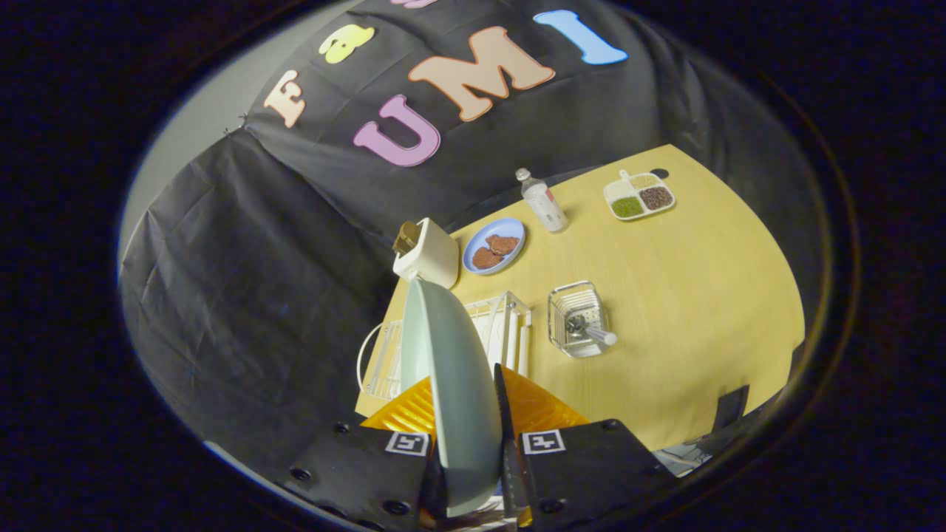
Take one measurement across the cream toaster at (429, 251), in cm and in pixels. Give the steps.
Physical size ≈ 20.6 cm
Endpoints: (394, 244), (460, 258)
Size in pixels = √((460 - 394)² + (258 - 244)²) = 67 px
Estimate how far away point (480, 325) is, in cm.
53.3
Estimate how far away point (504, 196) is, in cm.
93.9
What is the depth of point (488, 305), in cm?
55.0
